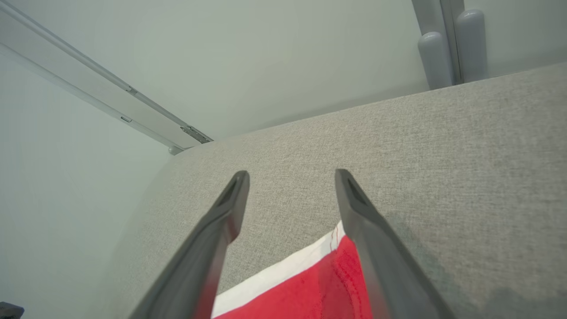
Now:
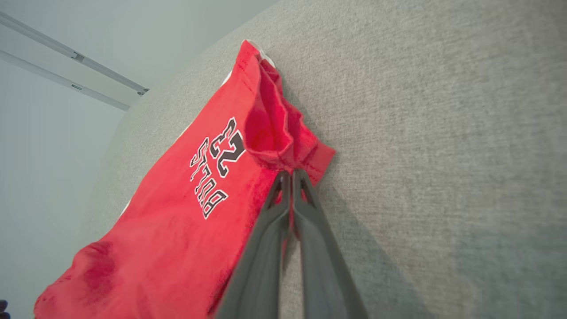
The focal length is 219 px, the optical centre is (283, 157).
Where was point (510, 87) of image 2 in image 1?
out of view
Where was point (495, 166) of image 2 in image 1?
out of view
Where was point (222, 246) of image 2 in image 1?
out of view
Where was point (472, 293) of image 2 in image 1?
out of view
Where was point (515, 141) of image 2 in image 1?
out of view
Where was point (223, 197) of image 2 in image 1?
out of view
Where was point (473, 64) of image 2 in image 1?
out of view
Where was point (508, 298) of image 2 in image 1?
out of view
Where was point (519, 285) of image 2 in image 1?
out of view
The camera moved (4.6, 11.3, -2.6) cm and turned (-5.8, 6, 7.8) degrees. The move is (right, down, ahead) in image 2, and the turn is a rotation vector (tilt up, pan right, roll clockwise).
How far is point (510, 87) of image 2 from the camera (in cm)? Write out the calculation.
Match in image 1: out of view, so can't triangulate
Depth by eye ≈ 7.7 cm
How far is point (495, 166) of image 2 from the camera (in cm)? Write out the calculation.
Match in image 1: out of view, so can't triangulate
Depth by eye ≈ 7.4 cm
